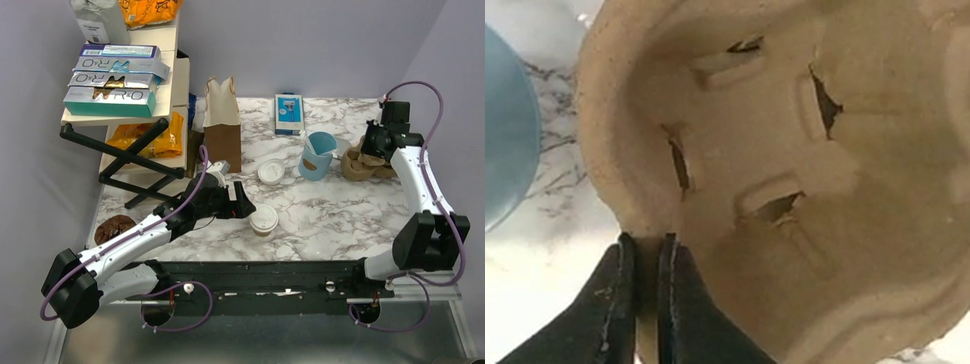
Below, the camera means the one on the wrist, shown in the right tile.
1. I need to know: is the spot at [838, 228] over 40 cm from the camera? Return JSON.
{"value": false}
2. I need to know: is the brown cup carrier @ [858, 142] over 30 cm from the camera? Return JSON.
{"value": false}
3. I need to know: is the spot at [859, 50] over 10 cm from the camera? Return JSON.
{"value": true}
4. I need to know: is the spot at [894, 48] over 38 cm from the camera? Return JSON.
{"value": false}
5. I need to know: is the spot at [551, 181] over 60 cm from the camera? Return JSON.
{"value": false}
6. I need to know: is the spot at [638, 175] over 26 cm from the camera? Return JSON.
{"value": false}
